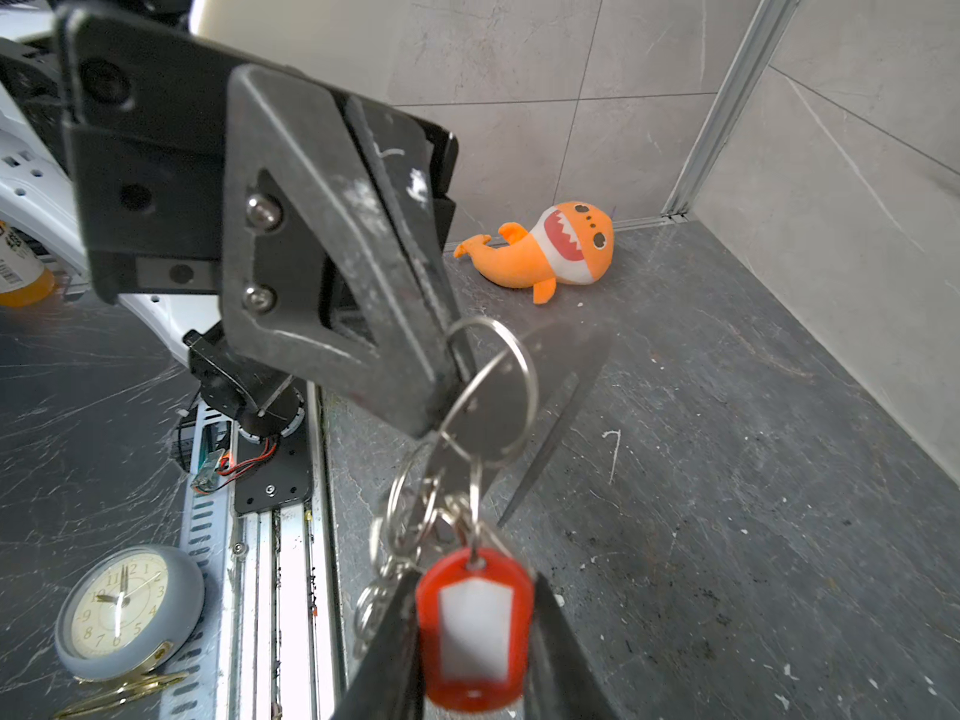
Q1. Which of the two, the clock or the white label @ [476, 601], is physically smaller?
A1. the white label

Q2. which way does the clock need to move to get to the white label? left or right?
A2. right

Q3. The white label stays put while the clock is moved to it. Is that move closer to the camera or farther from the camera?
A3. closer

